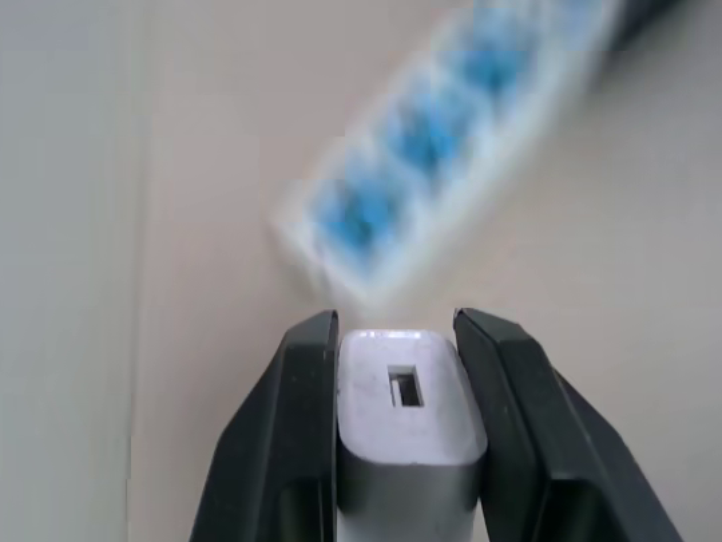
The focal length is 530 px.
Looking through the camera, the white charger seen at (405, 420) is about 0.08 m away.
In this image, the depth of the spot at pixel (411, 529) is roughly 0.08 m.
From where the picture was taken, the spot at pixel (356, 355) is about 0.09 m away.
